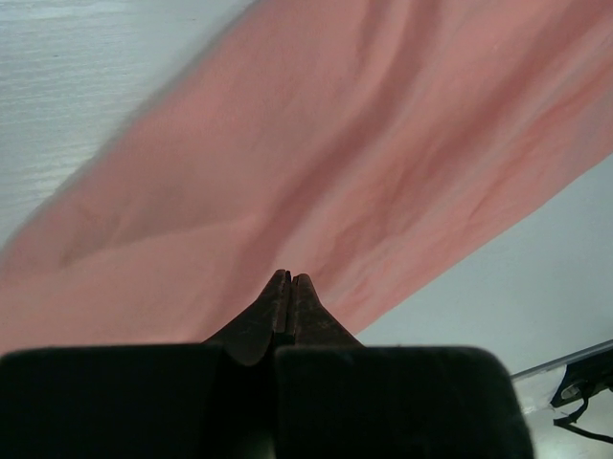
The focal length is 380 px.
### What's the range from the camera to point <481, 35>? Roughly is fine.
16 centimeters from the camera.

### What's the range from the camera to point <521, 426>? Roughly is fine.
3 centimeters from the camera.

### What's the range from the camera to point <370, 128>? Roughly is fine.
17 centimeters from the camera.

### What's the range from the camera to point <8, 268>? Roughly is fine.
16 centimeters from the camera.

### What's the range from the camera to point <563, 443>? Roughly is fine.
56 centimeters from the camera.

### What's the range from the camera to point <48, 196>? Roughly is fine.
15 centimeters from the camera.

